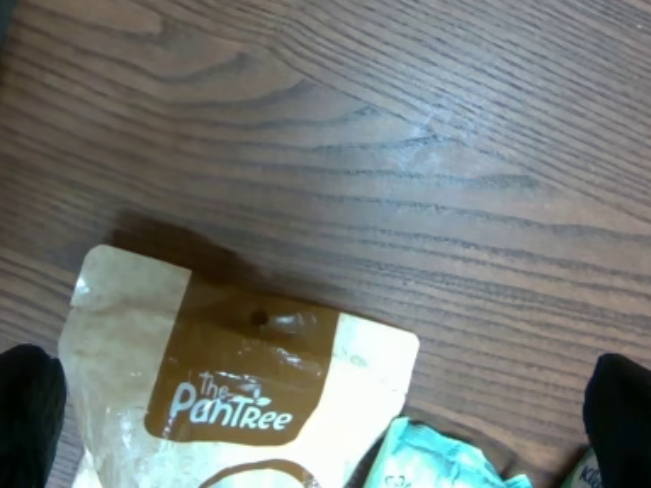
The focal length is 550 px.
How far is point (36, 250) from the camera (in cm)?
24.9
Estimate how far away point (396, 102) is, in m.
0.252
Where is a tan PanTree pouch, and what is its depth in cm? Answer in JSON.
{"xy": [238, 385], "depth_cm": 22.7}
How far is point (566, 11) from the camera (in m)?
0.253
